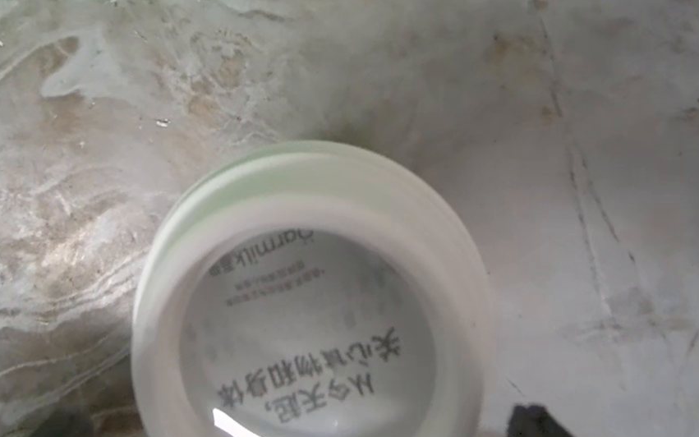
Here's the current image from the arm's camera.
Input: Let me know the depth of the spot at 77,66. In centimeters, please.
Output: Around 16.5 cm.
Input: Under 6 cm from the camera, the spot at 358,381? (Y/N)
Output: N.
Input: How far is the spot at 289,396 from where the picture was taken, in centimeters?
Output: Around 11.9 cm.
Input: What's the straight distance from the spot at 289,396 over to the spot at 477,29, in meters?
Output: Around 0.108 m.
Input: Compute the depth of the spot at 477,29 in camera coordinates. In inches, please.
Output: Around 6.4 in.
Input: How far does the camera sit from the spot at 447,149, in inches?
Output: Around 6.8 in.
